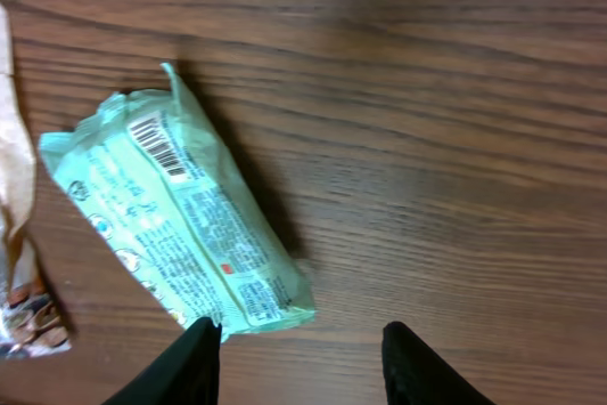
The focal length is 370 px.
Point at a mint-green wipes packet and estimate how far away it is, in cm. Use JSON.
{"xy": [144, 169], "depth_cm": 14.2}
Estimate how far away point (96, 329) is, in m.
0.257
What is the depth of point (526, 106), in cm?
13.2
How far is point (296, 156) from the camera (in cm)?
15.7
